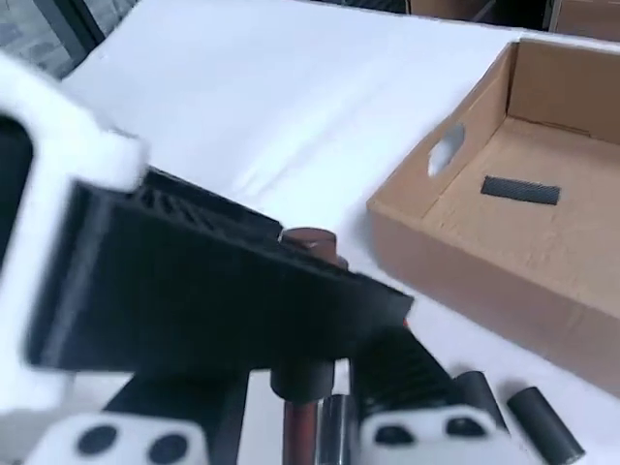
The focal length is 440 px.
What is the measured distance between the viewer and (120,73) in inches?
23.71

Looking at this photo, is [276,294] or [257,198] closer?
[276,294]

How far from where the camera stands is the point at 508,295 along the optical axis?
234mm

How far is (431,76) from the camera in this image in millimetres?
447

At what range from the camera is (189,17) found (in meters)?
0.676

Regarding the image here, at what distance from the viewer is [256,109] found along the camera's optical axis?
18.62 inches

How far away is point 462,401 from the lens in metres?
0.085

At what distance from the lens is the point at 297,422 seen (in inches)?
5.33

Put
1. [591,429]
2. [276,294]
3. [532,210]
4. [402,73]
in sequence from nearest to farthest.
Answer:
[276,294], [591,429], [532,210], [402,73]

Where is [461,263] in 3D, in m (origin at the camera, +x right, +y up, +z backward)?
(0.080, -0.017, -0.243)

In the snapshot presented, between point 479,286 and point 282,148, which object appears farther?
point 282,148

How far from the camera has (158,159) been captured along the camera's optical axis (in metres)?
0.449

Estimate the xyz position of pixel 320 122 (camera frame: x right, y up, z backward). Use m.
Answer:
(0.002, 0.110, -0.434)

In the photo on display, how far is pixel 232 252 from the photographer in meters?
0.074

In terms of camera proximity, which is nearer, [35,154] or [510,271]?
[35,154]

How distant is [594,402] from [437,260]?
0.344 ft

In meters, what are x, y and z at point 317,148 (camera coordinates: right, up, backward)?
(-0.001, 0.078, -0.407)

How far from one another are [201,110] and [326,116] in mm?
152

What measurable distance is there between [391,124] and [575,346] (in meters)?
0.251

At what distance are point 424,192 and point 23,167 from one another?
0.280 meters

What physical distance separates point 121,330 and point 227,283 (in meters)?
0.018

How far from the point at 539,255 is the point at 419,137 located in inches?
6.04

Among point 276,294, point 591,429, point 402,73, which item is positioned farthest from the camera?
point 402,73
